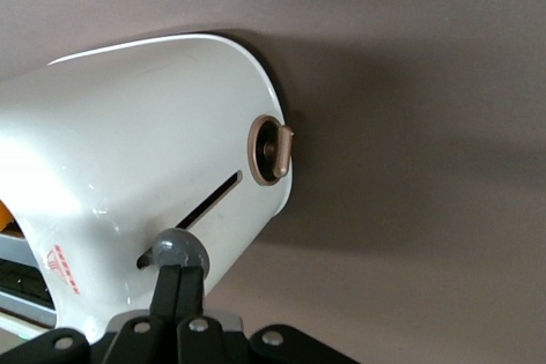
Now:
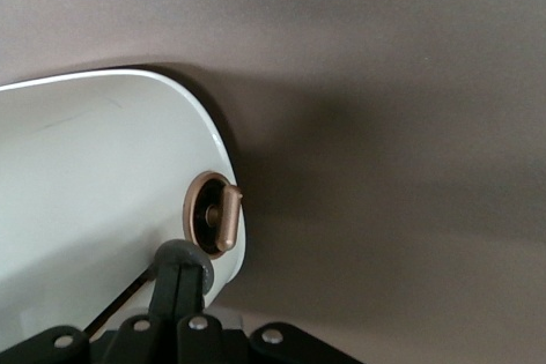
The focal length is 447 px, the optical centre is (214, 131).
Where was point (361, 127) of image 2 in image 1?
[392, 78]
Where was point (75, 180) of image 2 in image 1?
[172, 112]
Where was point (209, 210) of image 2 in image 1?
[266, 146]
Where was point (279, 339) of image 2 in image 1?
on the gripper
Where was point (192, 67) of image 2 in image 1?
[249, 32]
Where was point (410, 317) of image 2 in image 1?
[430, 239]
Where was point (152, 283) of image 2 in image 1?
[227, 194]
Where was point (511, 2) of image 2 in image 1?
out of view
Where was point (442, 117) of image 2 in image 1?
[459, 66]
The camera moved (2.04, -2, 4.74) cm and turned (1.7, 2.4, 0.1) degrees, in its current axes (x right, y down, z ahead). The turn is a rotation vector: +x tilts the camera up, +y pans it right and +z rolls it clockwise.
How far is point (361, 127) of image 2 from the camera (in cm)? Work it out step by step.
Match in image 1: (392, 78)
Lens distortion: small
Without the rotation = (392, 78) rotated by (-1.7, -2.4, -0.1) degrees = (370, 92)
Shift in y = 92 - 127 = -35 px
Pixels from centre = 92 - 131 = -39 px
Depth = (focal length * move down - pixels from centre * move ahead) / shift = (447 * (-2) - (-39) * 4.74) / (-35) = (-894 - (-184.86)) / (-35) = -709.14 / (-35) = 20.3 cm
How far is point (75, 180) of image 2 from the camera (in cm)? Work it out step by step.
Match in image 1: (172, 112)
Lens distortion: small
Without the rotation = (172, 112) rotated by (-1.7, -2.4, -0.1) degrees = (153, 125)
Shift in x = 153 - 75 = 78 px
Pixels from centre = 153 - 214 = -61 px
Depth = (focal length * move right - pixels from centre * move ahead) / shift = (447 * 2.04 - (-61) * 4.74) / 78 = (911.88 - (-289.14)) / 78 = 1201.02 / 78 = 15.4 cm
